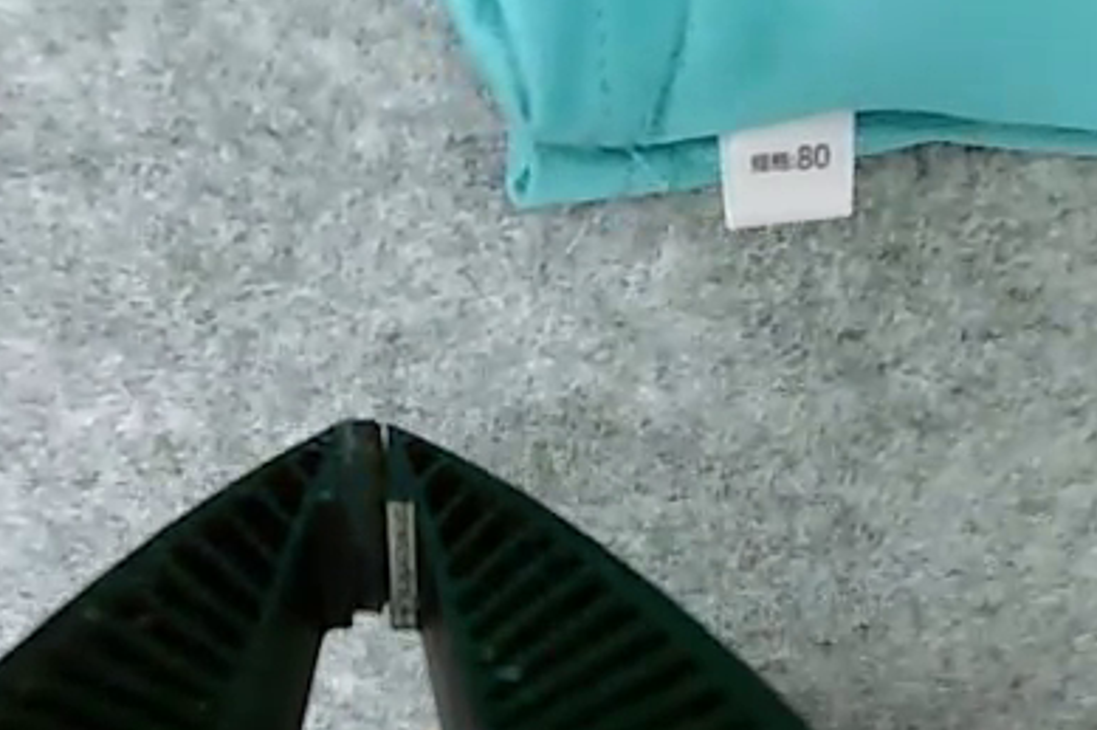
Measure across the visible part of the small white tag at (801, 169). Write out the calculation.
Real size ≈ 1.5 cm
Endpoints: (723, 178), (852, 164)
Apparent size = √((852 - 723)² + (178 - 164)²) = 130 px
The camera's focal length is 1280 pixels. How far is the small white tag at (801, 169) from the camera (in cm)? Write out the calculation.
Depth = focal length × real size / apparent size = 1280 × 1.5 / 130 = 14.8 cm
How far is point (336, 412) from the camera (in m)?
0.17
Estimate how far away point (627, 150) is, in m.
0.14
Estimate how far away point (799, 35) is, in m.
0.13
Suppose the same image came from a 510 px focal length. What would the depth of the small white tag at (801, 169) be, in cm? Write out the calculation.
Depth = focal length × real size / apparent size = 510 × 1.5 / 130 = 5.9 cm
